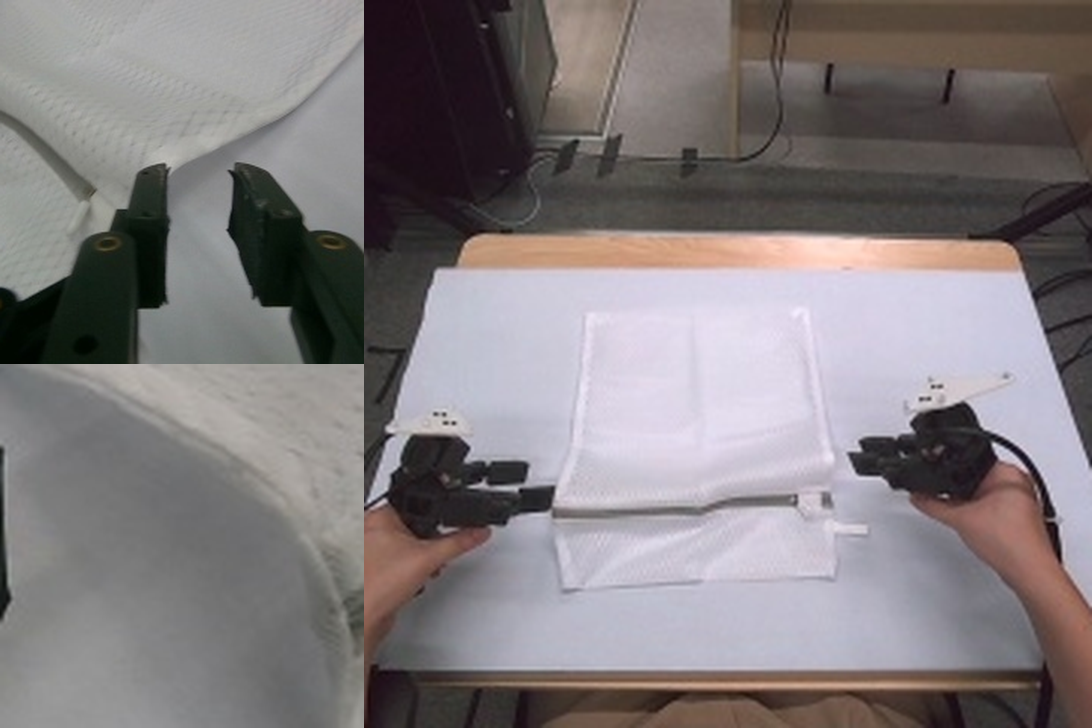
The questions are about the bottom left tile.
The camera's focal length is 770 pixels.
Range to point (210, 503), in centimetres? 16.7 cm
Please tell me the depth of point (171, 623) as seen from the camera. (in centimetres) 15.4 cm
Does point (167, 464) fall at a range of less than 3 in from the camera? no
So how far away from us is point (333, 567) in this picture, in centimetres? 12.4 cm
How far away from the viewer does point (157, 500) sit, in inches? 6.4 in
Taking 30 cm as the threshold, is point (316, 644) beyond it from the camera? no
